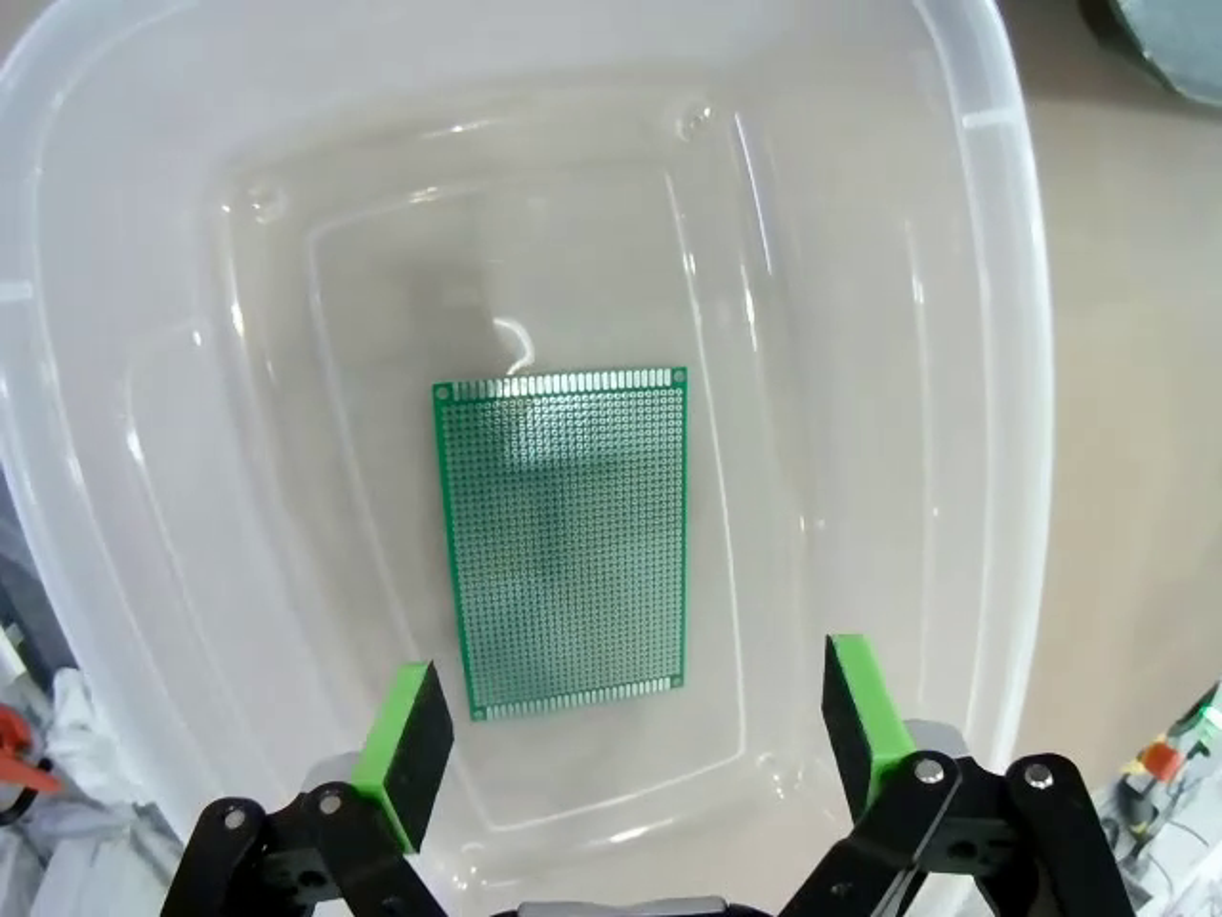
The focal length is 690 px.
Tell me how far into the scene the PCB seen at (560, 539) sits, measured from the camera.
23.0 centimeters.

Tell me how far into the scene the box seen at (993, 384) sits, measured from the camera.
15.3 centimeters.

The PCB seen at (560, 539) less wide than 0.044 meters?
No

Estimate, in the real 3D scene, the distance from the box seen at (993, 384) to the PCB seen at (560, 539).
Looks like 14.3 centimeters.

